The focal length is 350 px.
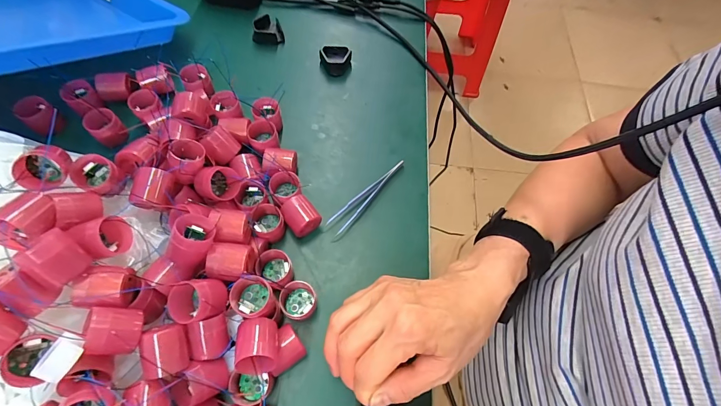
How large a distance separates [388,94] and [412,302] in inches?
10.98

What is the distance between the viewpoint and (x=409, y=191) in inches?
14.74

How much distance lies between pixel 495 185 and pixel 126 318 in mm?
1251

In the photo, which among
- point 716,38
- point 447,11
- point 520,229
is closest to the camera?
point 520,229

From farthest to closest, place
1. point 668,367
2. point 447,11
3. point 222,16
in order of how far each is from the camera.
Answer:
point 447,11, point 222,16, point 668,367

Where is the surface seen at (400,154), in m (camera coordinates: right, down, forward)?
(0.045, -0.054, 0.395)

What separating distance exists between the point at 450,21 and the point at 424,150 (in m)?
1.472

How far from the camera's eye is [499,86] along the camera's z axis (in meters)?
1.625

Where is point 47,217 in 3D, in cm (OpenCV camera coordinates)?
(-22.8, 1.1, 25.7)

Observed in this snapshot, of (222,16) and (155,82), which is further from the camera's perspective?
(222,16)

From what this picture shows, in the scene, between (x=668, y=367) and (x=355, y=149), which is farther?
(x=355, y=149)

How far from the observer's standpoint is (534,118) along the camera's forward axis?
1701 mm

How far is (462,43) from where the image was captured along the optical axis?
1755 millimetres

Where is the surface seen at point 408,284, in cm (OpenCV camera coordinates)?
(3.6, 6.1, 26.5)

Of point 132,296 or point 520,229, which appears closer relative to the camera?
point 132,296

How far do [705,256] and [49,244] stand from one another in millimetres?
377

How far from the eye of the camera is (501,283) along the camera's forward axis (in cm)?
27.3

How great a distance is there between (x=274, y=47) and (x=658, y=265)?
446mm

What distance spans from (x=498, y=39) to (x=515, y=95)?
0.865ft

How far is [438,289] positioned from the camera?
263mm

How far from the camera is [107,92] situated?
382mm

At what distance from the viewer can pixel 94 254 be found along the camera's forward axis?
24.9 cm

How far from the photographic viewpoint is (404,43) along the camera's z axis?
466mm
